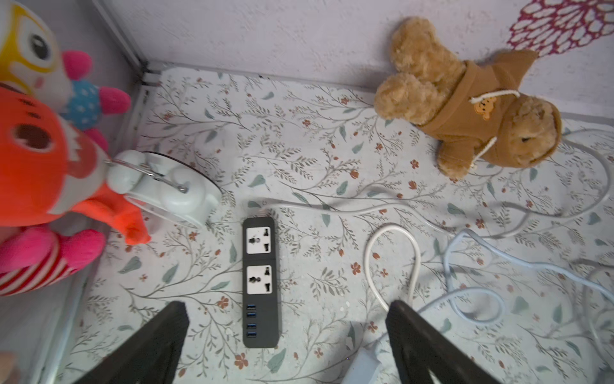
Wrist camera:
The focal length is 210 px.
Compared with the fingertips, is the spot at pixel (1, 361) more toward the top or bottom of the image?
Bottom

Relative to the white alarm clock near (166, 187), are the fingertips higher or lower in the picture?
Lower

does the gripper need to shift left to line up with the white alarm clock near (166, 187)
Yes

